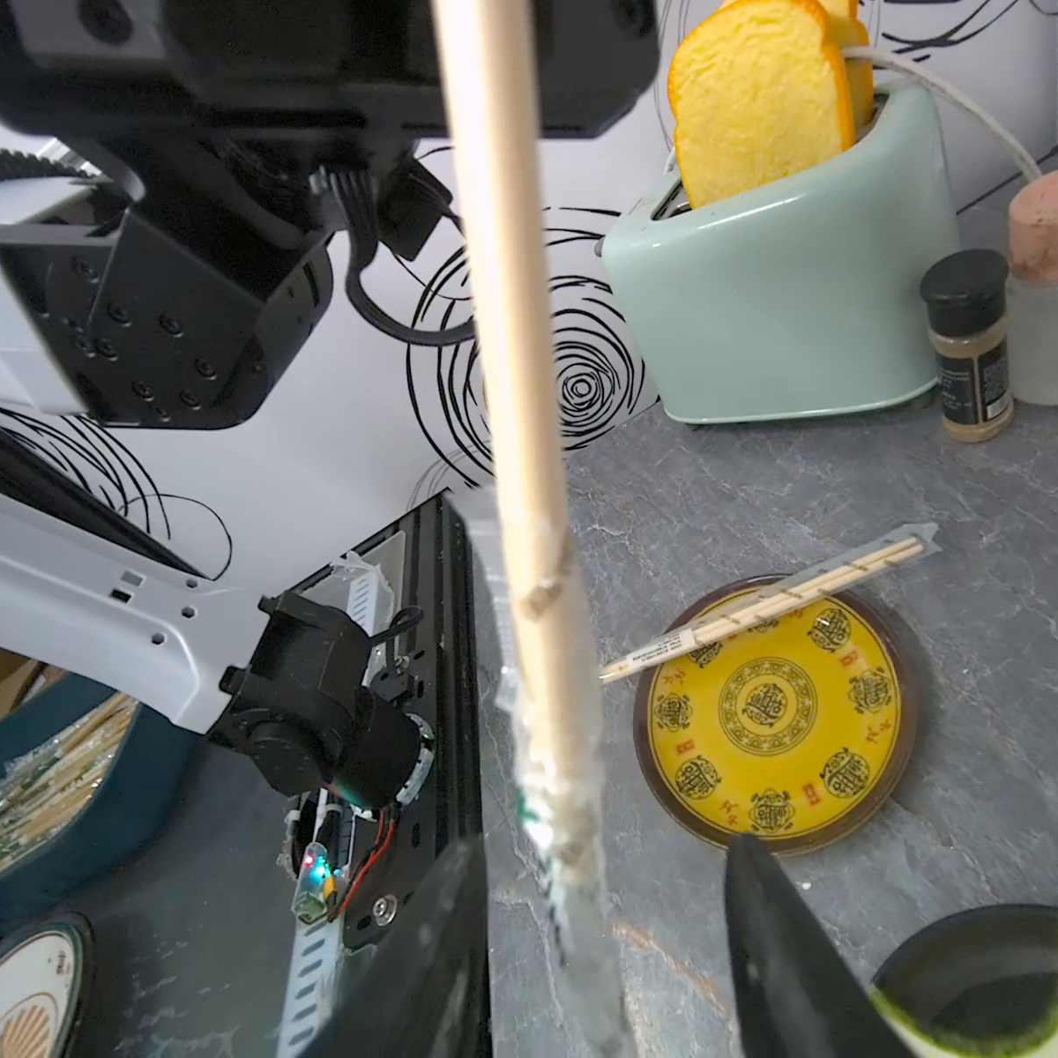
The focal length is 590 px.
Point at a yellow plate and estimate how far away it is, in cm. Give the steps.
Position in the image: (780, 718)
Edges: (652, 789), (906, 690)
Apparent span = √((906 − 652)² + (789 − 690)²) = 273 px
Real span ≈ 13.8 cm
Depth = focal length × real span ÷ apparent span = 590 × 13.8 ÷ 273 = 29.8 cm
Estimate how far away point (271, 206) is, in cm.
17.8
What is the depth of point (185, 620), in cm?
30.9
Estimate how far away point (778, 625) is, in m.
0.36
